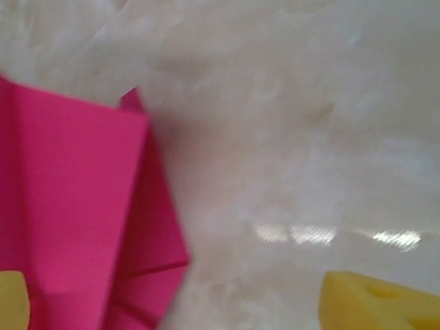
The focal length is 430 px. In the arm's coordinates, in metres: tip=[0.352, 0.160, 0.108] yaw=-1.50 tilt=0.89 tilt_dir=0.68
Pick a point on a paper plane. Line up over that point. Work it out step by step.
Paper plane: at (58, 213)
Where the gripper would land: (314, 265)
Error right in the picture ~ -0.090 m
Error up in the picture ~ 0.022 m
Picture right, in the arm's axes = (cos(yaw), sin(yaw)) = (cos(-1.50), sin(-1.50)) = (0.071, -0.997)
Picture up, in the arm's axes = (-sin(yaw), cos(yaw)) = (0.997, 0.071)
Move = error right * picture right + error up * picture up = -0.090 * (0.071, -0.997) + 0.022 * (0.997, 0.071) = (0.016, 0.091) m
Target = tip + move = (0.352, 0.160) + (0.016, 0.091) = (0.368, 0.251) m
Distance to move = sqrt(0.016**2 + 0.091**2) = 0.092 m
Lined up to begin with (within 0.02 m)? 0.092 >= 0.02, so no
